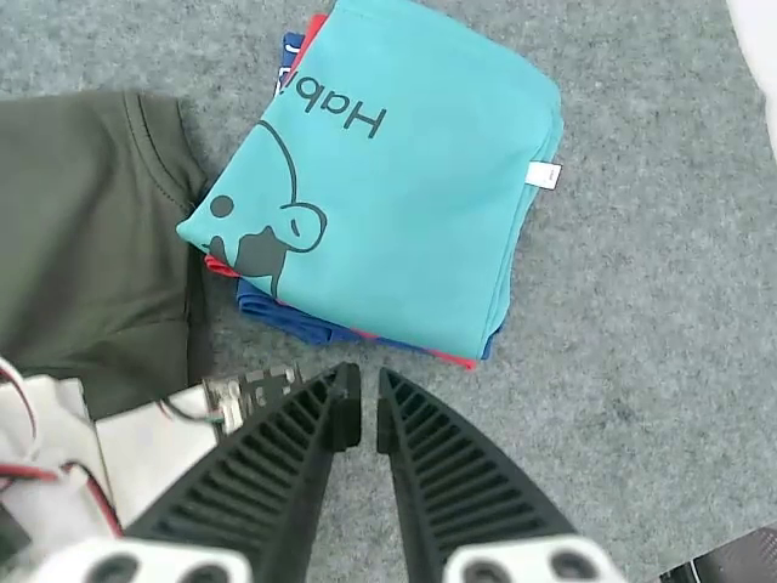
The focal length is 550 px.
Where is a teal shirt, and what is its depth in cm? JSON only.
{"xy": [402, 194], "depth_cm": 25.4}
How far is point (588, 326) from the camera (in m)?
0.346
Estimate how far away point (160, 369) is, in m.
0.276
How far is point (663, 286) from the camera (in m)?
0.365
